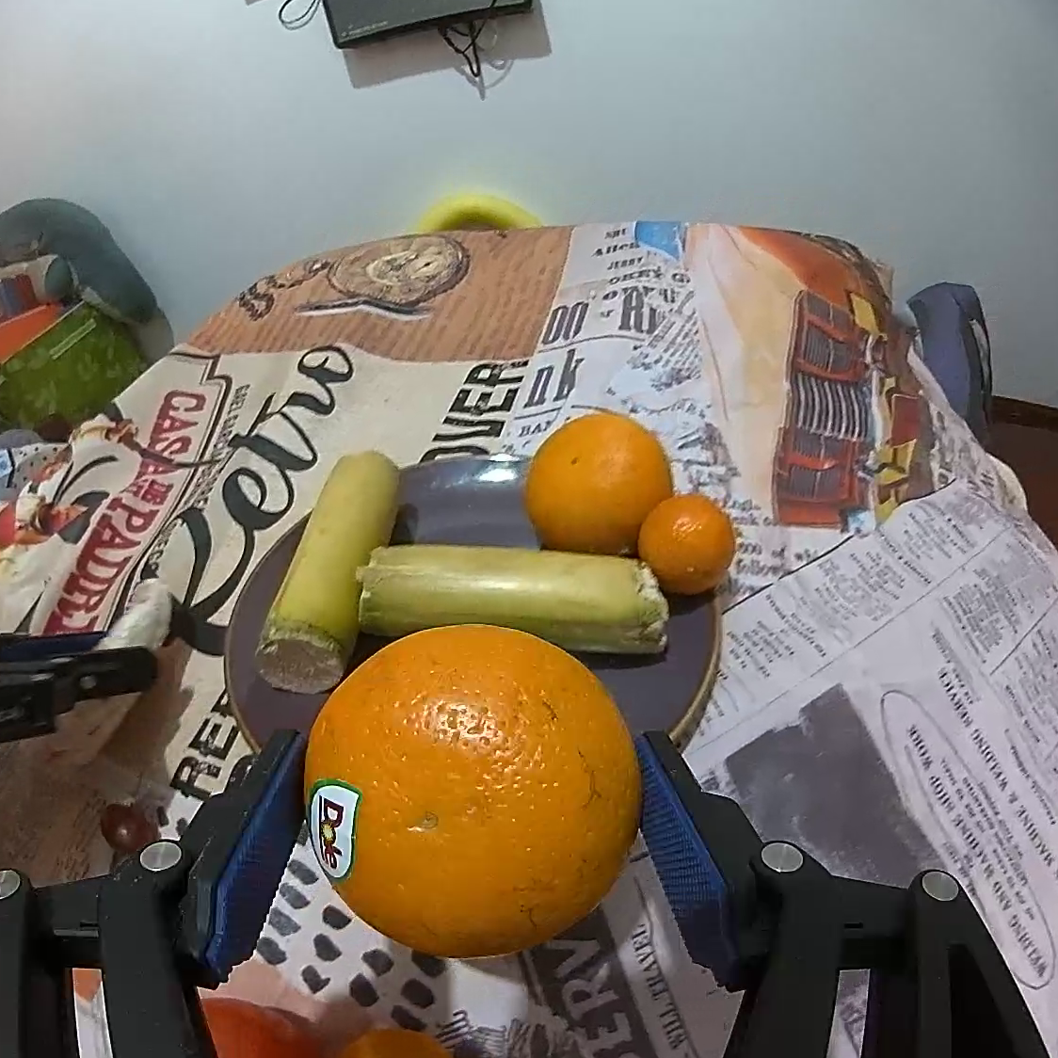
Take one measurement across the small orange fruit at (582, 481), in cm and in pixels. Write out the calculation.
Physical span ≈ 6.0 cm
Edge pixels: (526, 477), (672, 489)
Span in pixels = √((672 − 526)² + (489 − 477)²) = 146 px
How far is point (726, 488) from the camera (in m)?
0.256
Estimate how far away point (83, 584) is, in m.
0.302
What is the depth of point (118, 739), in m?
0.228
